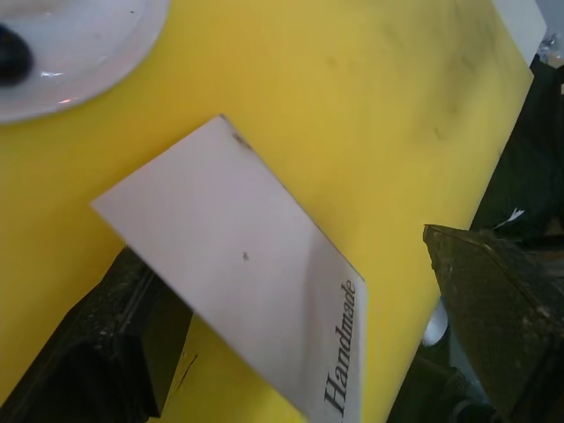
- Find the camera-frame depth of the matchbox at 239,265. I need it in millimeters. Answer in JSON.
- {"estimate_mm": 79}
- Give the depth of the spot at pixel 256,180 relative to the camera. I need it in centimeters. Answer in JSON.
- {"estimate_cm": 11.1}
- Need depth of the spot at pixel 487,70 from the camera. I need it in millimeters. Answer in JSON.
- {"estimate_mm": 288}
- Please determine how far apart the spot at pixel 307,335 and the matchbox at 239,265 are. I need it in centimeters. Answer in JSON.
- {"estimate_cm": 2.5}
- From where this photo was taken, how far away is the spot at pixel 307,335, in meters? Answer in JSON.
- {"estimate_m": 0.086}
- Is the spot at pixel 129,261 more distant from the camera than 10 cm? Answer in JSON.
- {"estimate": false}
